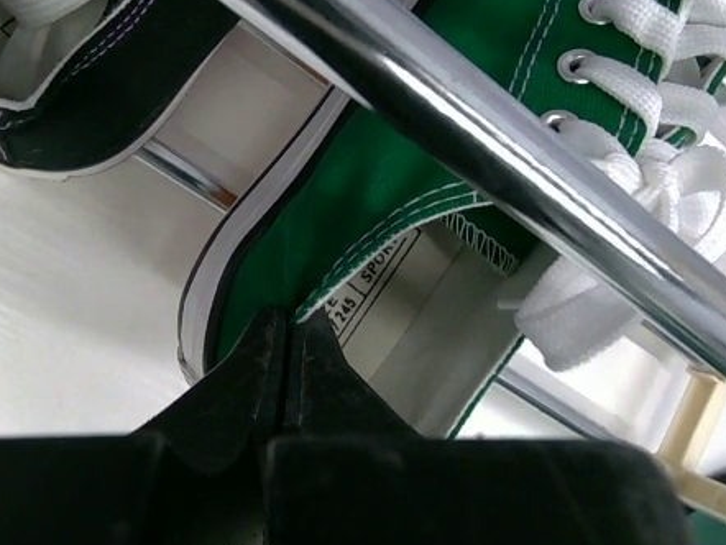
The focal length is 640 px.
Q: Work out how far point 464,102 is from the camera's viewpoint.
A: Approx. 9.3 centimetres
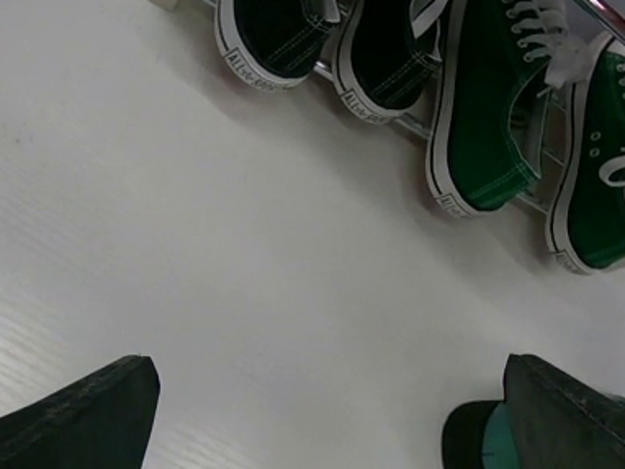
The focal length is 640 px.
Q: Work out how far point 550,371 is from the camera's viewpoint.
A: Approx. 12.2 centimetres
